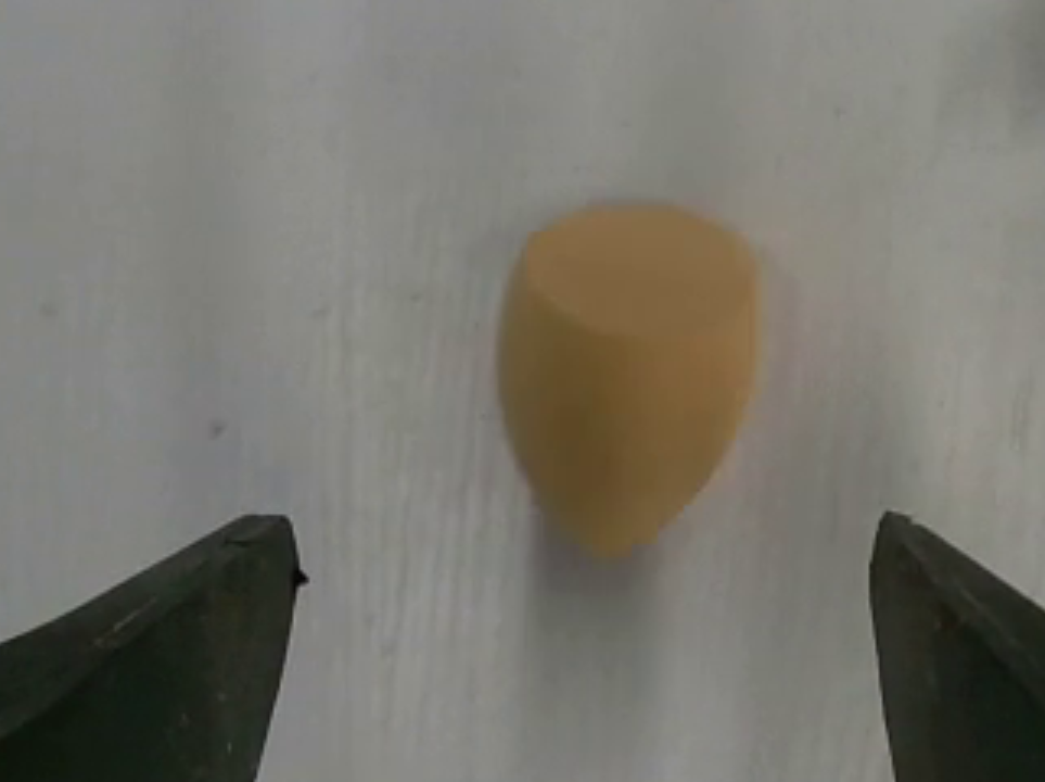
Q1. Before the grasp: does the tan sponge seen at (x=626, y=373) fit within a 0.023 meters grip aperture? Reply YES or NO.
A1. NO

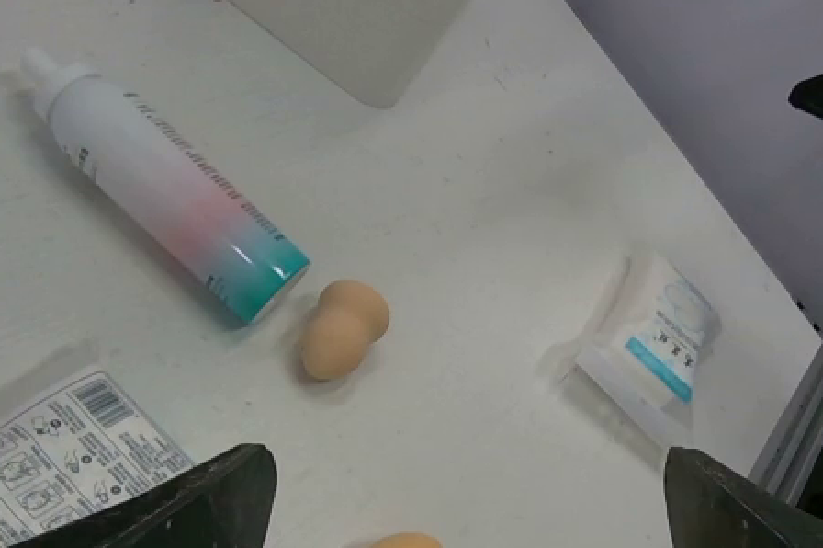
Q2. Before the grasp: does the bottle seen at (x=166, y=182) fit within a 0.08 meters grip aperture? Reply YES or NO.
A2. YES

